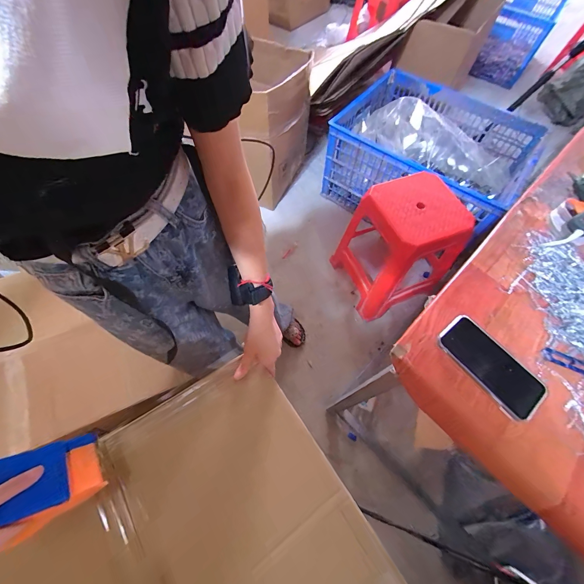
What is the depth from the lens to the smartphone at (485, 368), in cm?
42.0
